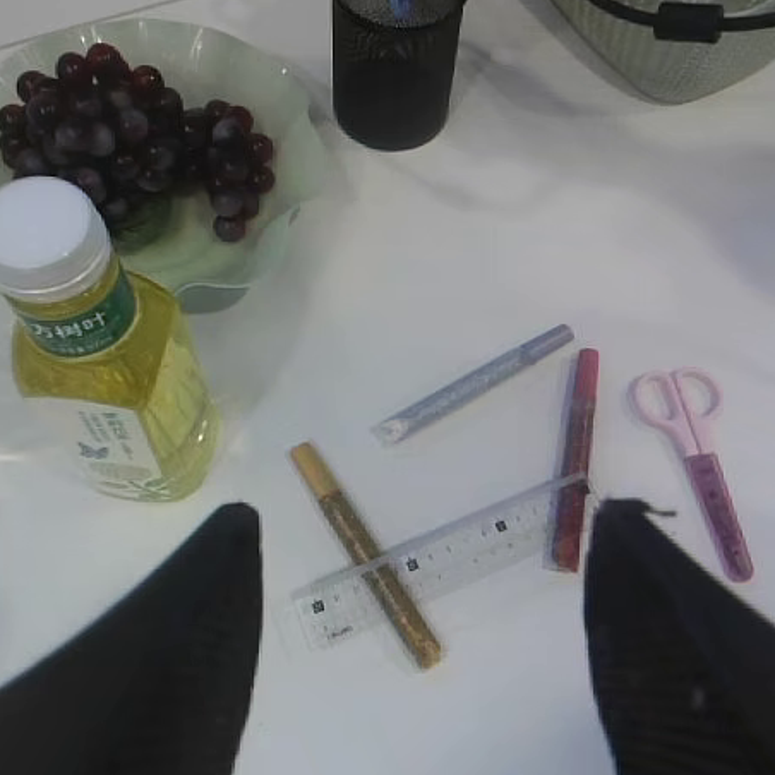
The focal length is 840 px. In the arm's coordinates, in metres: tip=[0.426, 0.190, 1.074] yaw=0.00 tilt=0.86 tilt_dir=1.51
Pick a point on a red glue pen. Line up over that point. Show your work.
Red glue pen: pixel (573, 458)
Going straight down, the gripper lands at: (363, 717)
Offset right in the picture ≈ 0.109 m
Offset up in the picture ≈ 0.129 m
Picture right, in the arm's axes = (cos(yaw), sin(yaw)) = (cos(0.00), sin(0.00)) = (1.000, 0.000)
Picture up, in the arm's axes = (-sin(yaw), cos(yaw)) = (0.000, 1.000)
Move = offset right * picture right + offset up * picture up = 0.109 * (1.000, 0.000) + 0.129 * (0.000, 1.000) = (0.109, 0.129) m
Goal = tip + move = (0.426, 0.190) + (0.109, 0.129) = (0.535, 0.319) m
Distance to move = sqrt(0.109^2 + 0.129^2) = 0.169 m
Lined up before the move (within 0.02 m)? 0.169 >= 0.02, so no
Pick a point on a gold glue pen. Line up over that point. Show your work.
Gold glue pen: pixel (367, 554)
Going straight down, the gripper lands at: (363, 717)
Offset right in the picture ≈ -0.001 m
Offset up in the picture ≈ 0.074 m
Picture right, in the arm's axes = (cos(yaw), sin(yaw)) = (cos(0.00), sin(0.00)) = (1.000, 0.000)
Picture up, in the arm's axes = (-sin(yaw), cos(yaw)) = (0.000, 1.000)
Move = offset right * picture right + offset up * picture up = -0.001 * (1.000, 0.000) + 0.074 * (0.000, 1.000) = (-0.001, 0.074) m
Goal = tip + move = (0.426, 0.190) + (-0.001, 0.074) = (0.425, 0.264) m
Distance to move = sqrt((-0.001)^2 + 0.074^2) = 0.074 m
Lined up before the move (within 0.02 m)? 0.074 >= 0.02, so no
